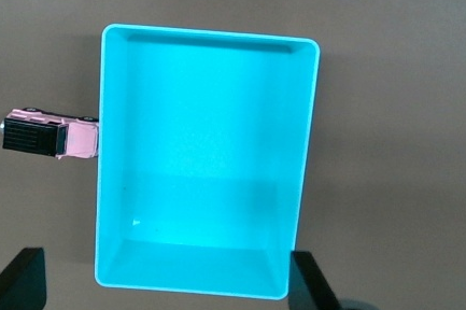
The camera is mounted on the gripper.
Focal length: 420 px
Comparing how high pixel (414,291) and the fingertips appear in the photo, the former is lower.
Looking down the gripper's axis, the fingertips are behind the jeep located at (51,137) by 13.5 in.
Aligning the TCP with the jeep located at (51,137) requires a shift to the left.
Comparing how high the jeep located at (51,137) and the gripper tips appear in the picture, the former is higher.
